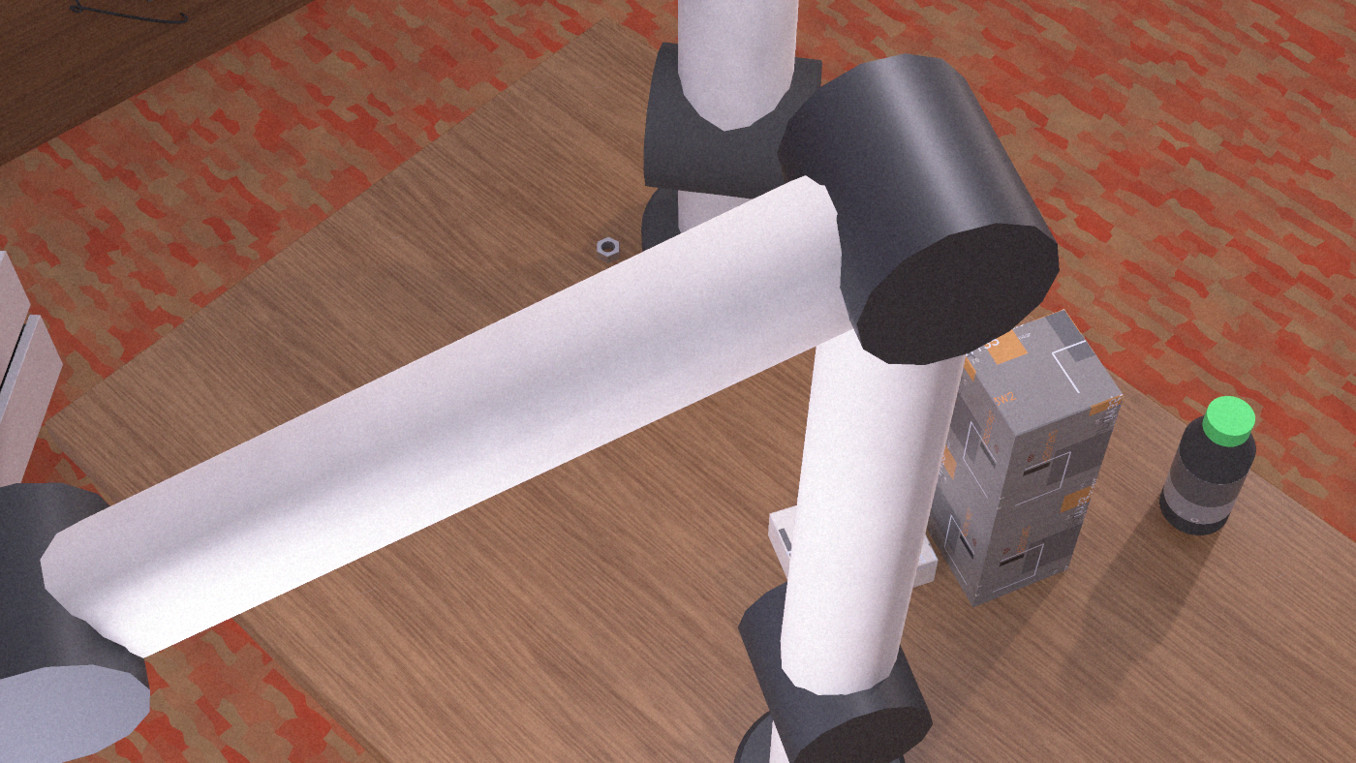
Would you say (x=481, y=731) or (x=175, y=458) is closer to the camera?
(x=481, y=731)

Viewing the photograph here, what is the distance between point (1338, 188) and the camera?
95.67 inches

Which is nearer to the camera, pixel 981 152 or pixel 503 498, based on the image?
pixel 981 152

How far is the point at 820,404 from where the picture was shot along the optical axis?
827 millimetres

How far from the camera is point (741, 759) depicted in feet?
3.85

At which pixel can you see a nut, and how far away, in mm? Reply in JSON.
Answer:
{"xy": [607, 255], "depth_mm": 1431}

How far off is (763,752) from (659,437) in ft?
0.86

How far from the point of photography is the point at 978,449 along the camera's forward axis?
116.6 centimetres

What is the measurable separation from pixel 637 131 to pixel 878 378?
76.3cm

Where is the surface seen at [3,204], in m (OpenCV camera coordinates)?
(-0.840, -0.220, 2.427)

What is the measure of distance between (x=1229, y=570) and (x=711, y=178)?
43.0 cm

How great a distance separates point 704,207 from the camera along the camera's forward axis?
1.35 meters

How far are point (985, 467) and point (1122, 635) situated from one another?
180 mm

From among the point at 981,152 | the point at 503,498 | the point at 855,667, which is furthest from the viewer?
the point at 503,498

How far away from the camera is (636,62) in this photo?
1554 mm

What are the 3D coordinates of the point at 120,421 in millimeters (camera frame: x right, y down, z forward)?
(-389, 28, 1359)

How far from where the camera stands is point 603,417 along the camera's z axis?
74.0 centimetres

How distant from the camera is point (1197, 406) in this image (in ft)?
7.36
